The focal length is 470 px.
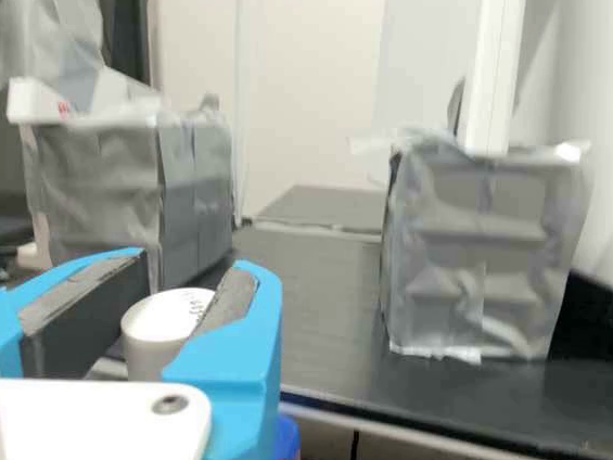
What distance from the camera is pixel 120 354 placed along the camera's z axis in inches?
9.99

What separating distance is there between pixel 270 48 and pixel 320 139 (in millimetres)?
235

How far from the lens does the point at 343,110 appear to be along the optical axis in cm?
108.9

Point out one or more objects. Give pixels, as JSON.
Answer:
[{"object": "round white cap", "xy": [165, 321]}]

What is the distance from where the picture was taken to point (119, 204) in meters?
0.303

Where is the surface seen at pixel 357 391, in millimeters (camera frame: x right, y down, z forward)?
(24, 77, 225)

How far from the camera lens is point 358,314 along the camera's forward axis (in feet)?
1.005

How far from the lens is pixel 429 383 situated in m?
0.233

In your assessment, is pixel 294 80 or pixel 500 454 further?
pixel 294 80

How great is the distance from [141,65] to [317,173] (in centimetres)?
48.2

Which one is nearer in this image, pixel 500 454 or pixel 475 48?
pixel 500 454

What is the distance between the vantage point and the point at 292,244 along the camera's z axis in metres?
0.438

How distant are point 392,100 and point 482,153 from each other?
10.63 inches

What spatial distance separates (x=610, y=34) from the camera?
9.76 inches

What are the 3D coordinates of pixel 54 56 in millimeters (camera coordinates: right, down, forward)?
(-151, -104, 294)

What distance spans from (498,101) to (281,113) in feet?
3.096

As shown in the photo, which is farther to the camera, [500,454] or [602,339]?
[602,339]

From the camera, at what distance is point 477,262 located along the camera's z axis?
0.247 meters
